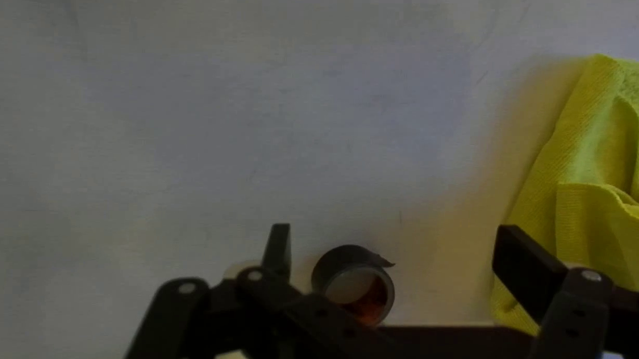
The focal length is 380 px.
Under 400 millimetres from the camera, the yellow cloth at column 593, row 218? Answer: Yes.
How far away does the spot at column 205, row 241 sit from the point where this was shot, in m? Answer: 0.229 metres from the camera.
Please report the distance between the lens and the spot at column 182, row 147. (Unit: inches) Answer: About 8.4 inches from the camera.
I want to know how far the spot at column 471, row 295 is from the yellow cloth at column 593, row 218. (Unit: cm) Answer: About 9.9 centimetres apart.
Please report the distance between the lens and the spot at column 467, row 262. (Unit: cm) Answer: 27.2 centimetres, roughly.
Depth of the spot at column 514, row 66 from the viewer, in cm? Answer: It's about 24.1 centimetres away.
